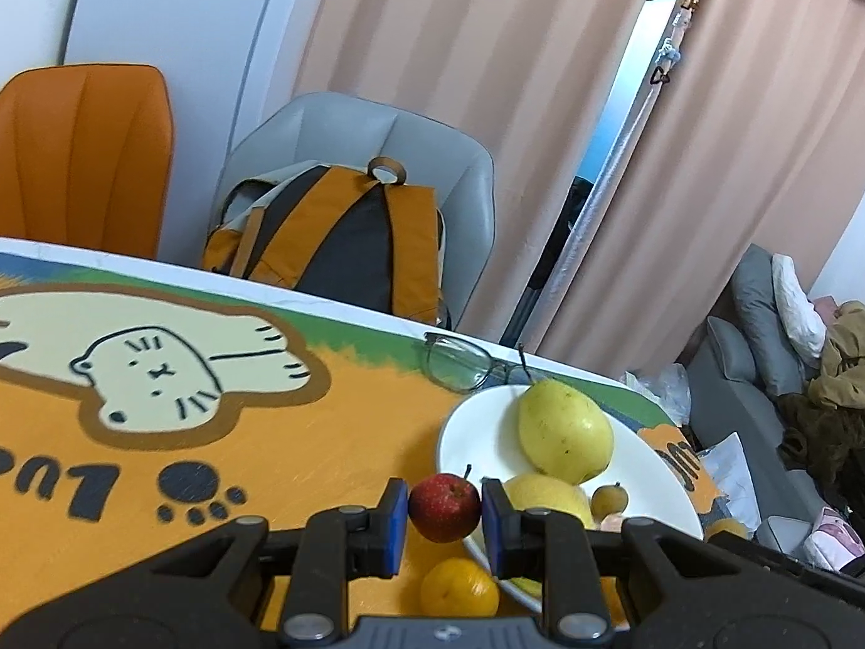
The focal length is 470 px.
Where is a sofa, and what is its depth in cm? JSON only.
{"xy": [735, 412], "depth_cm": 158.3}
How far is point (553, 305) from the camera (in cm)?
167.9
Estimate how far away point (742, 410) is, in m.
1.555
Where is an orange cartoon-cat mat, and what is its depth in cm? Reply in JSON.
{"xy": [137, 375], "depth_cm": 27.6}
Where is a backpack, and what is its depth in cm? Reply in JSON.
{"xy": [338, 243], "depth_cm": 62.2}
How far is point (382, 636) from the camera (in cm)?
5.8
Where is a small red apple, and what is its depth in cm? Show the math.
Location: (445, 505)
Edges: (444, 473), (444, 543)
Size in the image = 543 − 473 = 70 px
Actual size ≈ 2.1 cm
Distance = focal length × actual size / size in the image = 470 × 2.1 / 70 = 14.1 cm
